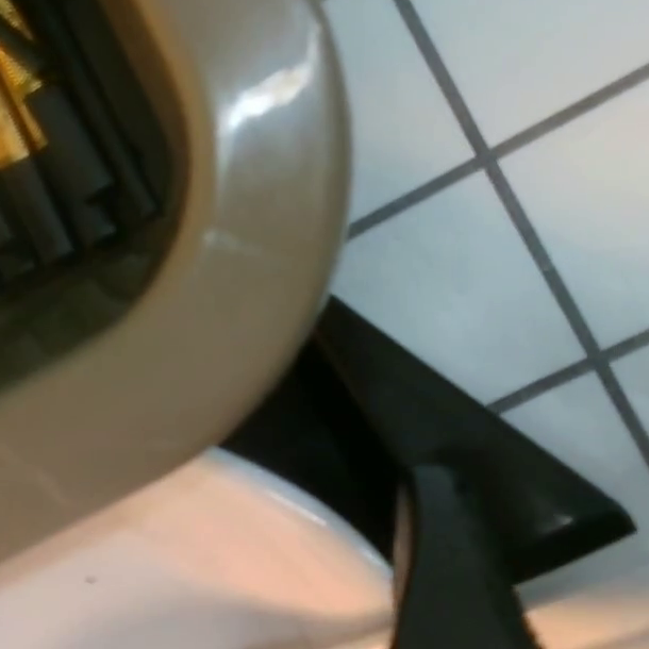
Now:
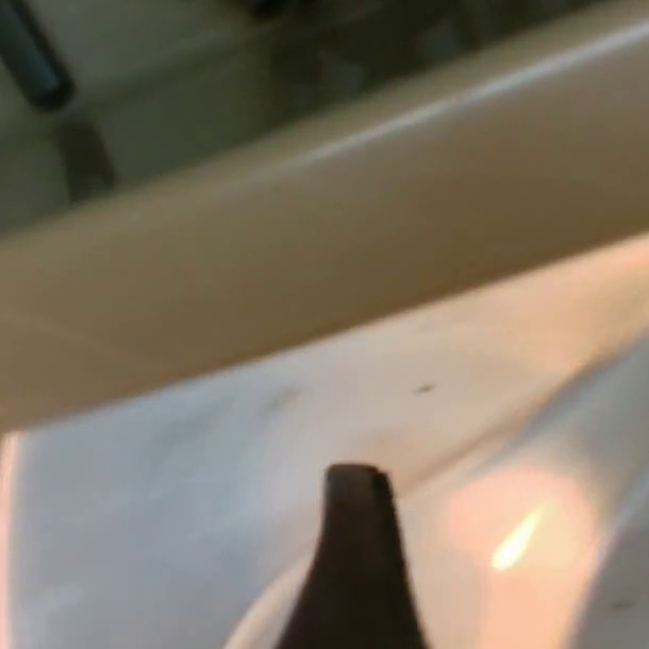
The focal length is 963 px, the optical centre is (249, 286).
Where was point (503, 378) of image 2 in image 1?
[135, 607]
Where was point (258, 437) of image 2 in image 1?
out of view
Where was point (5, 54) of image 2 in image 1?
out of view
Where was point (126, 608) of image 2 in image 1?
out of view
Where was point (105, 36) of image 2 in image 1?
out of view
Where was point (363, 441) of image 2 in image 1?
out of view
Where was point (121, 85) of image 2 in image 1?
out of view
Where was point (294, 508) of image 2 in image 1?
out of view
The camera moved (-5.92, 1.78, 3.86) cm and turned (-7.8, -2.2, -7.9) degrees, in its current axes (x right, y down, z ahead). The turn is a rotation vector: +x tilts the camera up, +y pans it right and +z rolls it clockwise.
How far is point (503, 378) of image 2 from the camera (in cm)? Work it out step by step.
Match in image 1: (135, 607)
Lens distortion: small
Corrected for the turn = (135, 607) rotated by (7.8, 2.2, 7.9) degrees = (143, 451)
Shift in x = 143 - 503 = -360 px
Pixels from centre = 143 - 249 = -106 px
Depth = (focal length * move right - pixels from centre * move ahead) / shift = (963 * (-5.92) - (-106) * 3.86) / (-360) = (-5700.96 - (-409.16)) / (-360) = -5291.8 / (-360) = 14.7 cm
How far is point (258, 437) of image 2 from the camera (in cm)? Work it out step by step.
Match in image 1: out of view, so can't triangulate
Depth ~ 15.4 cm
